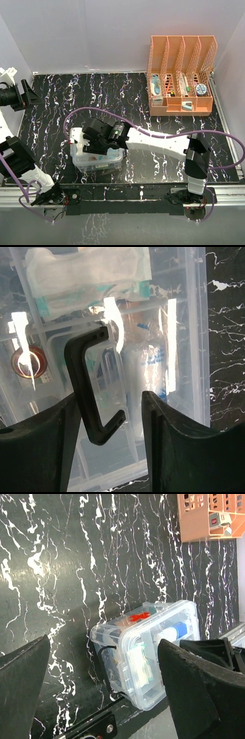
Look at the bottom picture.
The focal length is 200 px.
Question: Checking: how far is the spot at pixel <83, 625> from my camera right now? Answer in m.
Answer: I'd say 0.435 meters.

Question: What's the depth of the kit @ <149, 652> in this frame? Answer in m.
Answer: Depth: 0.386 meters.

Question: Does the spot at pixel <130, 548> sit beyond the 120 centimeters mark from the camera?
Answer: no

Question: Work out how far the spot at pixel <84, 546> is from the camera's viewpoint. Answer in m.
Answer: That's 0.422 meters.

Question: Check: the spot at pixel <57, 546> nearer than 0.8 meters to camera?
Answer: yes

